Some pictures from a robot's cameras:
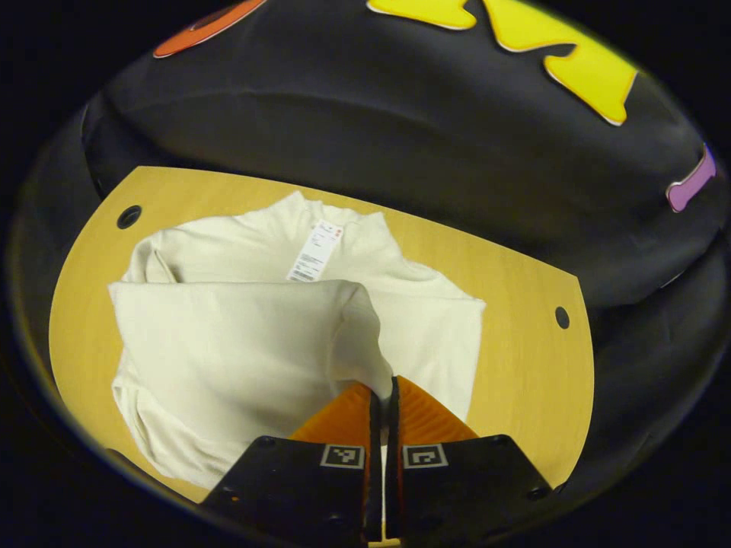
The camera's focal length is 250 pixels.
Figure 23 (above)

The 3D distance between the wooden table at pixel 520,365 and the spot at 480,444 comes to thirteen inches.
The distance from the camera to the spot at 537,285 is fifteen inches.
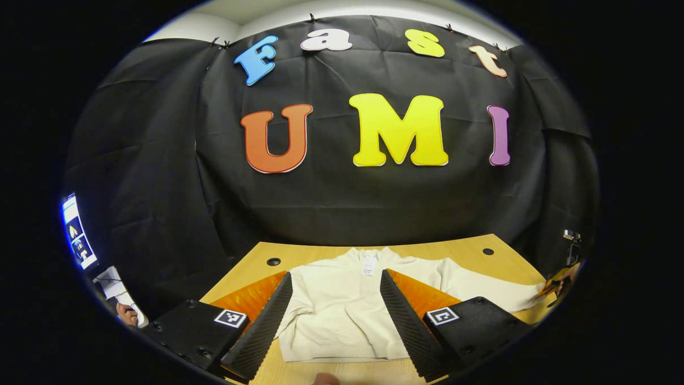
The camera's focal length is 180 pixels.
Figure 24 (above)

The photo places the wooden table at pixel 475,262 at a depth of eighteen inches.
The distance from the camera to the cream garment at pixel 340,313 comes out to thirteen inches.
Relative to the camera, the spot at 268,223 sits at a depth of twenty-eight inches.
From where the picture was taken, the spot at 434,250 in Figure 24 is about twenty-three inches away.
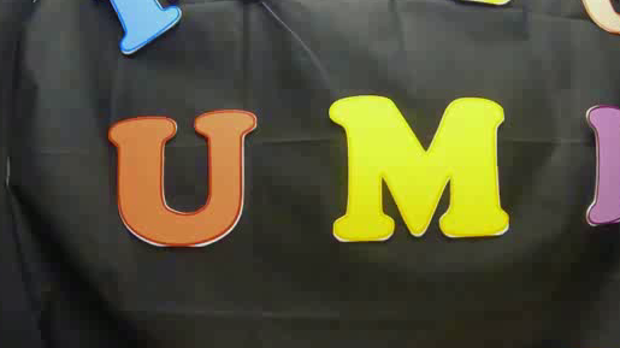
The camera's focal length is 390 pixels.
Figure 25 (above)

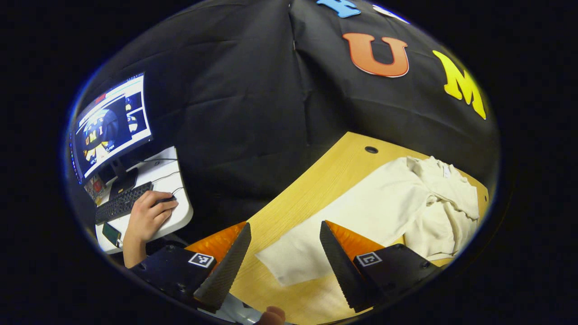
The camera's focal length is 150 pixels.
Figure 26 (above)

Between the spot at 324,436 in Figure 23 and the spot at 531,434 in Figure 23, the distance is fifteen inches.
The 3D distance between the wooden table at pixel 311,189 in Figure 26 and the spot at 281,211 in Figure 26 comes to four inches.
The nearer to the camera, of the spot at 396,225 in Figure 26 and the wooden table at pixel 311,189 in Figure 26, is the spot at 396,225 in Figure 26.
